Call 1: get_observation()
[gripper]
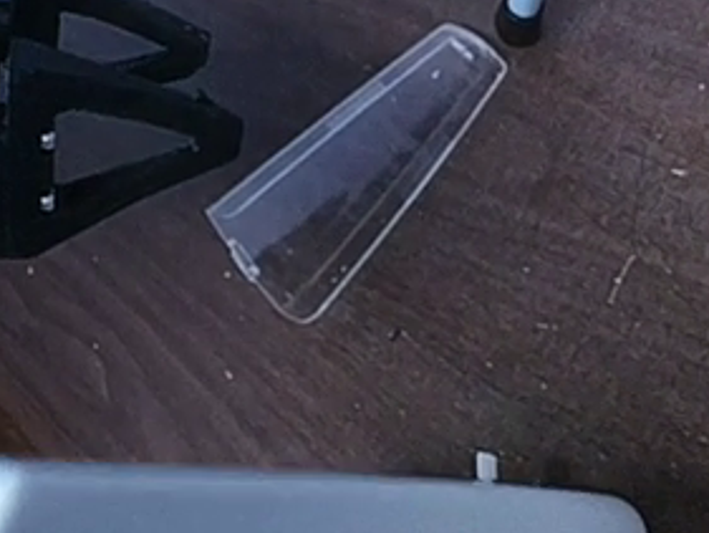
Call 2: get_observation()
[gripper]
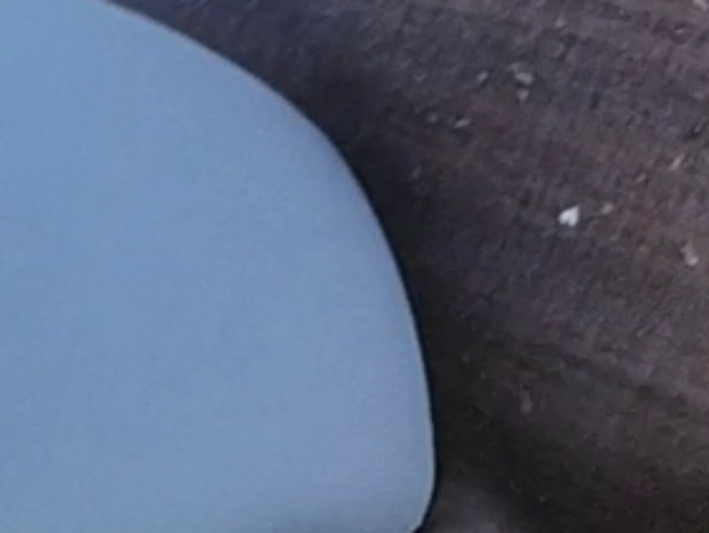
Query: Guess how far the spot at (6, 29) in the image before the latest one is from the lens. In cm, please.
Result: From the lens, the spot at (6, 29) in the image before the latest one is about 24.1 cm away.
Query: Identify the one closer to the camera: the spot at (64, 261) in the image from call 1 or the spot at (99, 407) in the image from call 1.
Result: When the spot at (64, 261) in the image from call 1 and the spot at (99, 407) in the image from call 1 are compared by distance to the camera, the closer is the spot at (99, 407) in the image from call 1.
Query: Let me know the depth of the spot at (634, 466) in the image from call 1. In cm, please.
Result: As far as I can tell, the spot at (634, 466) in the image from call 1 is 25.7 cm from the camera.
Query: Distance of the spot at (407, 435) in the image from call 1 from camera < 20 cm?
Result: no
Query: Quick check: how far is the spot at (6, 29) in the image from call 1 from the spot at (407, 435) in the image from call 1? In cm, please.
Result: The real-world distance between the spot at (6, 29) in the image from call 1 and the spot at (407, 435) in the image from call 1 is approximately 19.3 cm.
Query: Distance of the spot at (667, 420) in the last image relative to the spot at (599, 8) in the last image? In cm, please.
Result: Measured in 3D, the distance from the spot at (599, 8) in the last image to the spot at (667, 420) in the last image is 7.3 cm.
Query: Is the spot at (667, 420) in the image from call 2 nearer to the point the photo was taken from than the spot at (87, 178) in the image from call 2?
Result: no
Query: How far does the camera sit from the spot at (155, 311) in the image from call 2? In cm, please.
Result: From the lens, the spot at (155, 311) in the image from call 2 is about 9.3 cm away.
